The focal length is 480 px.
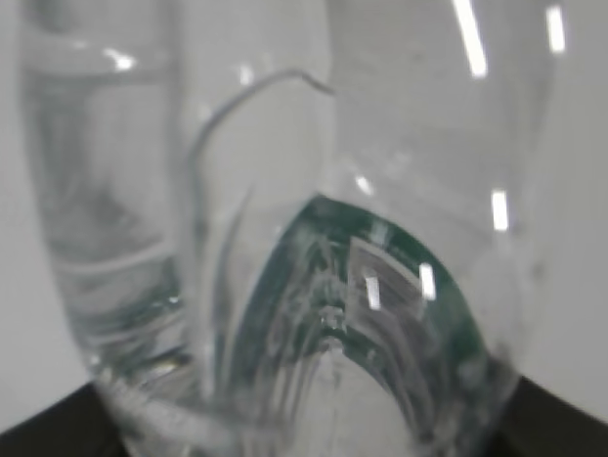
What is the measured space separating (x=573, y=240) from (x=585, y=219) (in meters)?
0.015

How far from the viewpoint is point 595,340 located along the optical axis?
0.303 metres

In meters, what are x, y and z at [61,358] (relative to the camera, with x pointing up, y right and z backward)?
(-0.100, -0.187, -0.379)

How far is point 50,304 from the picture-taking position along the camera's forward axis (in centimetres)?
36.4

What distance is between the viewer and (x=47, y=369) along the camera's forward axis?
36.4 cm

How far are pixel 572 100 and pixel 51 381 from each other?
413 mm

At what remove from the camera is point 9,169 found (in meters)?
0.319

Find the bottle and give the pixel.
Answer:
(283, 236)

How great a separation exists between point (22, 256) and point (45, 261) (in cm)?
2.2

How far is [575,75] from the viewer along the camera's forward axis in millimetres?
299

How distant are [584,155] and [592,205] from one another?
3.2 cm

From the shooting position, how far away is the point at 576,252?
301 millimetres

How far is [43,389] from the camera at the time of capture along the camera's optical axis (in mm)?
361

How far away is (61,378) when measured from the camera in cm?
38.0

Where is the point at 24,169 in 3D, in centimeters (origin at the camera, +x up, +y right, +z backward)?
(4.1, -19.2, -33.2)
